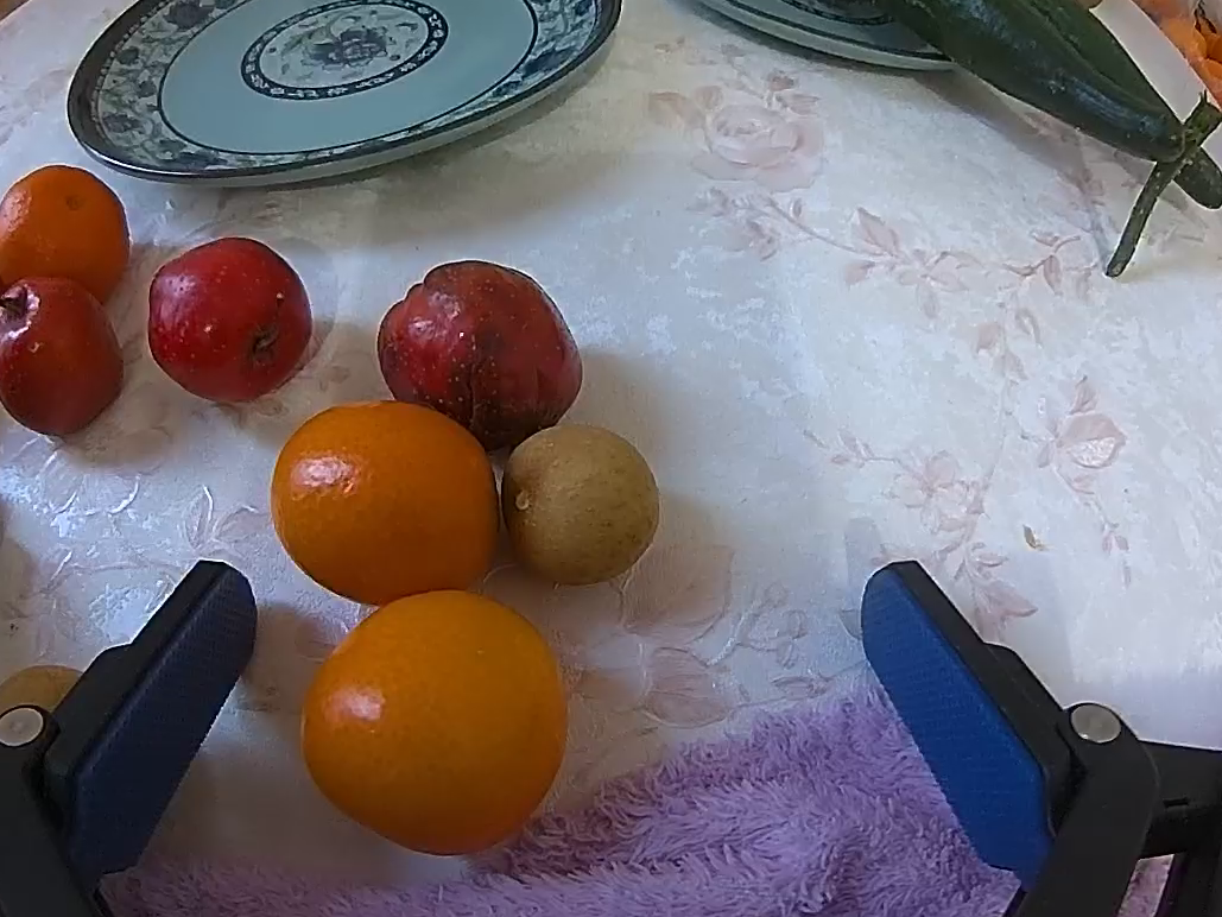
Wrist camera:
(1) Calling sorted(objects, key=lambda o: o.y) on pixel coordinates with y pointing down, which is first, the dark red apple or the longan?
Solution: the dark red apple
(2) Moving the dark red apple and the orange at (434, 722) only sideways so that one eclipses the other as seen from the camera, which gets eclipsed, the dark red apple or the orange at (434, 722)?
Solution: the dark red apple
(3) To blur out the part of the empty blue patterned plate at (348, 51) for privacy, which half of the image should I blur, left or right?
Solution: left
(4) Is it true that the part of the empty blue patterned plate at (348, 51) is anywhere but the left half of the image?
Solution: no
(5) If this image loads line by line from the bottom up, which of the dark red apple or the longan appears on screen first?
Solution: the longan
